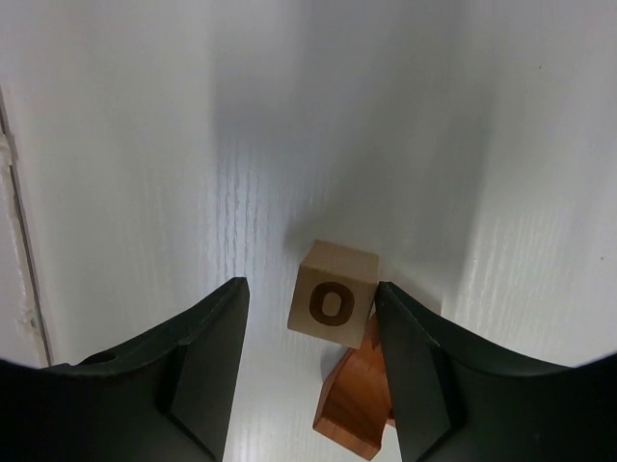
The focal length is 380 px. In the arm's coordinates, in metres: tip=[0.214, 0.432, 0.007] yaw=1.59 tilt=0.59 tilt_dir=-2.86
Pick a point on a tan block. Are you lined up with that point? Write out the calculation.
Tan block: pixel (337, 279)
Spot straight below the gripper: (308, 290)
Offset right in the image ≈ 0.012 m
Offset up in the image ≈ 0.007 m
Image right, in the arm's axes = (cos(yaw), sin(yaw)) = (cos(1.59), sin(1.59)) = (-0.019, 1.000)
Image up, in the arm's axes = (-sin(yaw), cos(yaw)) = (-1.000, -0.019)
Move = offset right × image right + offset up × image up = 0.012 × (-0.019, 1.000) + 0.007 × (-1.000, -0.019) = (-0.007, 0.012) m
Goal = tip + move = (0.214, 0.432) + (-0.007, 0.012) = (0.207, 0.444) m
Length of the move = √((-0.007)² + 0.012²) = 0.014 m
Lined up (within 0.02 m)? 0.014 < 0.02, so yes
